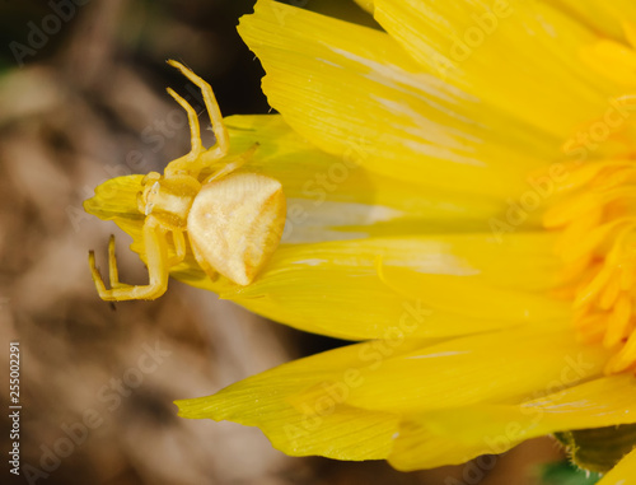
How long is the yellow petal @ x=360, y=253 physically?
Approx. 2.5 centimeters
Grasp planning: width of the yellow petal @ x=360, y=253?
Approx. 0.8 centimeters
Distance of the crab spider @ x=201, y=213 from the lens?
Approx. 6.1 centimeters
